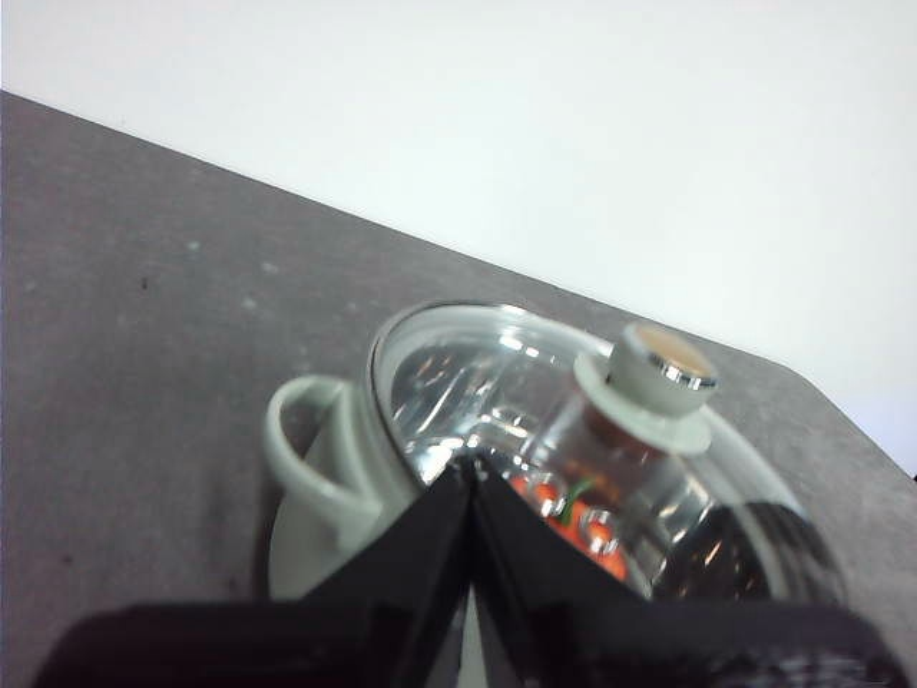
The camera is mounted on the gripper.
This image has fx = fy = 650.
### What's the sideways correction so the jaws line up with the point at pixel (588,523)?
63 mm right

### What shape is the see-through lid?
Round and domed

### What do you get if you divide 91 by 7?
13

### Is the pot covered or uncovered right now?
Covered with its lid

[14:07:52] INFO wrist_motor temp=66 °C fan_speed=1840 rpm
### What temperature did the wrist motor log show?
66 °C

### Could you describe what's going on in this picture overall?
A pale green pot with a clear glass lid sits on a grey, speckled surface, with some red and green items visible through the glass. The dark jaws of a gripper are in the foreground, and the background is plain white.

